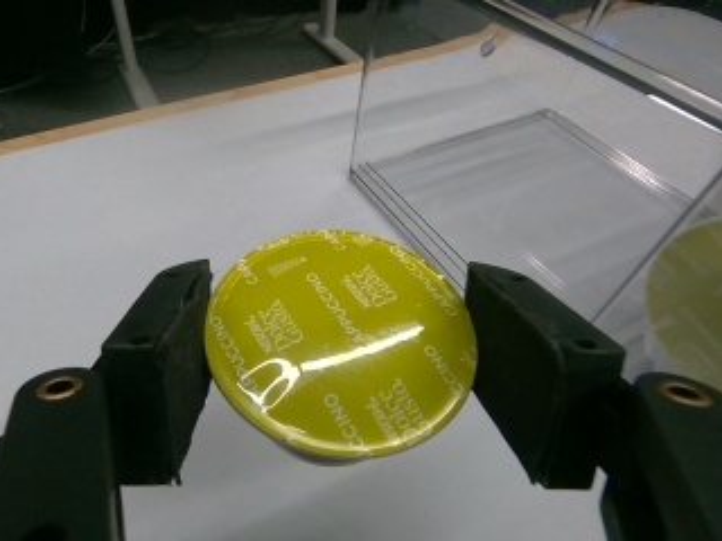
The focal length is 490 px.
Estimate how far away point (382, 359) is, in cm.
9.3
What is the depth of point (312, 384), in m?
0.089
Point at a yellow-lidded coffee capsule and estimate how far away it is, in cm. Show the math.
Location: (339, 332)
Opposite edges: (206, 346), (474, 346)
Span in the image = 474 - 206 = 268 px
Physical span ≈ 5.2 cm
Distance from the camera = focal length × physical span / span in the image = 490 × 5.2 / 268 = 9.5 cm
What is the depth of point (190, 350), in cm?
8.7
